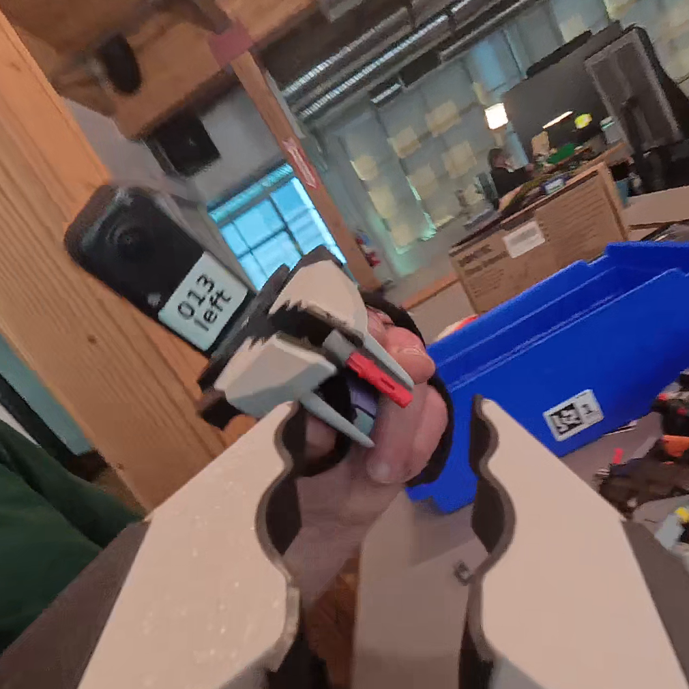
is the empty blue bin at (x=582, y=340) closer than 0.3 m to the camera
No

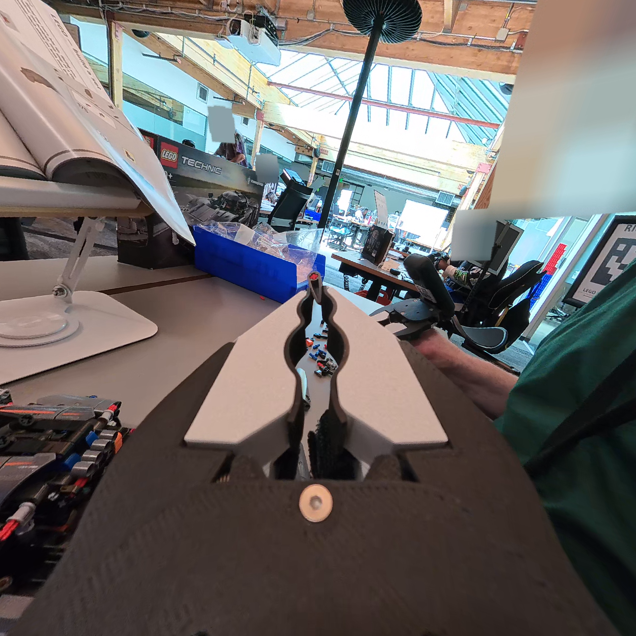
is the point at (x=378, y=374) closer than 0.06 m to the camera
No

